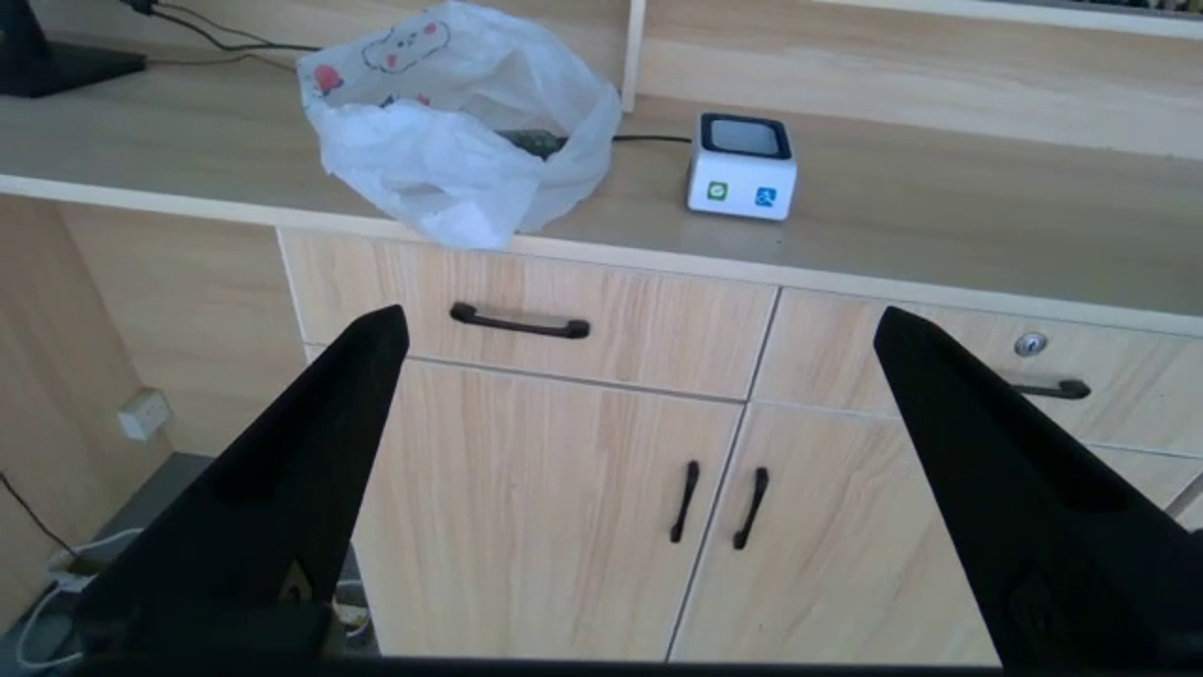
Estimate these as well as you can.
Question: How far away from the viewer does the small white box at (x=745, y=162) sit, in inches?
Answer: 21.6 in.

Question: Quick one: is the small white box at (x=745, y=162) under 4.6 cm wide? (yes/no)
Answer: No.

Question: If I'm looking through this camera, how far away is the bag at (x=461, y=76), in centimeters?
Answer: 67.1 cm.

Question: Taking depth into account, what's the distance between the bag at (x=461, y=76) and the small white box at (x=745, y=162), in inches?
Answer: 13.1 in.

